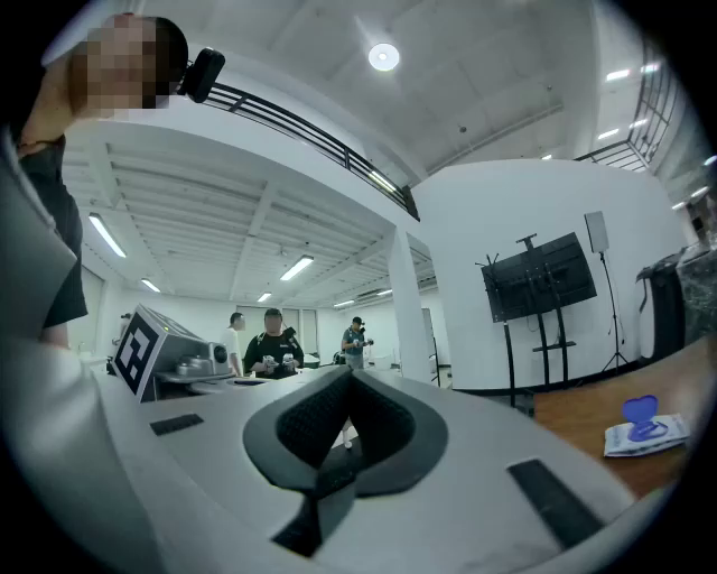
Depth order question: does the point at (459, 234) come after the point at (300, 325) going away from the camera? Answer yes or no.

No.

is the point at (215, 330) nearer to camera compared to the point at (475, 271)
Answer yes or no.

No.

If I'm looking through this camera, how far away is the point at (433, 298) in meters? Digits only.

4.59

Depth to the point at (390, 329), please. Measure in meters. Digits only.

5.47

Find the distance between the point at (378, 295) and the camera. Measure in meters. Digits only.

5.48

The point at (300, 325) to the point at (390, 329), how far in meters? Digits only.

3.35

